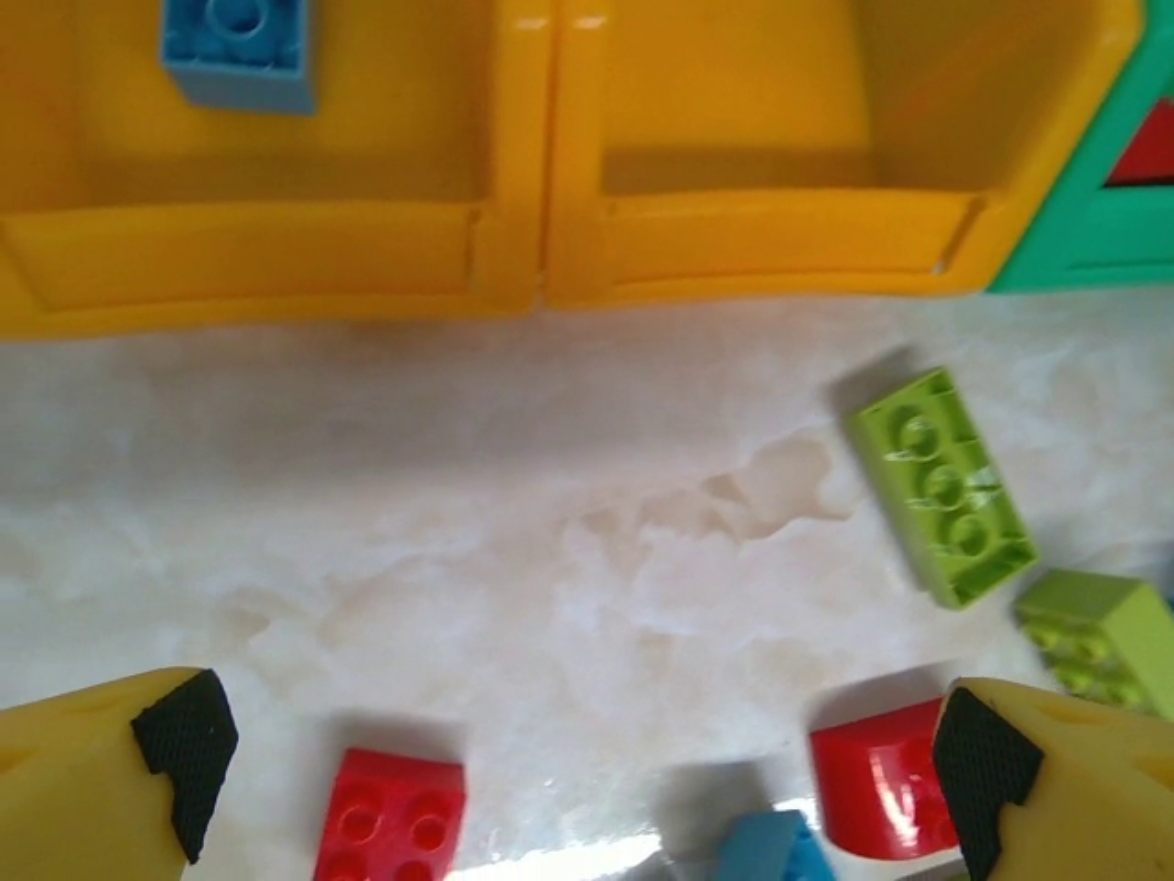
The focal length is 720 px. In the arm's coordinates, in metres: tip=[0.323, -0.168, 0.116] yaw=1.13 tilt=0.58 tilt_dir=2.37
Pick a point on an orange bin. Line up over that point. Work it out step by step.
Orange bin: pixel (753, 145)
Where the gripper would land: (499, 608)
Gap right in the image ~ 0.072 m
Gap up in the image ~ 0.133 m
Image right, in the arm's axes = (cos(yaw), sin(yaw)) = (cos(1.13), sin(1.13)) = (0.427, 0.904)
Image up, in the arm's axes = (-sin(yaw), cos(yaw)) = (-0.904, 0.427)
Move = gap right * image right + gap up * image up = 0.072 * (0.427, 0.904) + 0.133 * (-0.904, 0.427) = (-0.089, 0.122) m
Goal = tip + move = (0.323, -0.168) + (-0.089, 0.122) = (0.234, -0.046) m
Distance to move = sqrt((-0.089)**2 + 0.122**2) = 0.151 m
Already lined up (within 0.02 m)? 0.151 >= 0.02, so no
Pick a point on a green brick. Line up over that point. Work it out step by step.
Green brick: pixel (930, 468)
Where the gripper would land: (499, 608)
Gap right in the image ~ 0.121 m
Gap up in the image ~ 0.038 m
Image right, in the arm's axes = (cos(yaw), sin(yaw)) = (cos(1.13), sin(1.13)) = (0.427, 0.904)
Image up, in the arm's axes = (-sin(yaw), cos(yaw)) = (-0.904, 0.427)
Move = gap right * image right + gap up * image up = 0.121 * (0.427, 0.904) + 0.038 * (-0.904, 0.427) = (0.017, 0.126) m
Goal = tip + move = (0.323, -0.168) + (0.017, 0.126) = (0.340, -0.042) m
Distance to move = sqrt(0.017**2 + 0.126**2) = 0.127 m
Already lined up (within 0.02 m)? 0.127 >= 0.02, so no
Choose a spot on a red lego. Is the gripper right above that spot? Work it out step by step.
Red lego: pixel (393, 815)
Where the gripper would land: (499, 608)
Gap right in the image ~ -0.027 m
Gap up in the image ~ -0.046 m
Image right, in the arm's axes = (cos(yaw), sin(yaw)) = (cos(1.13), sin(1.13)) = (0.427, 0.904)
Image up, in the arm's axes = (-sin(yaw), cos(yaw)) = (-0.904, 0.427)
Move = gap right * image right + gap up * image up = -0.027 * (0.427, 0.904) + (-0.046) * (-0.904, 0.427) = (0.030, -0.044) m
Goal = tip + move = (0.323, -0.168) + (0.030, -0.044) = (0.353, -0.212) m
Distance to move = sqrt(0.030**2 + (-0.044)**2) = 0.053 m
Lined up (within 0.02 m)? 0.053 >= 0.02, so no
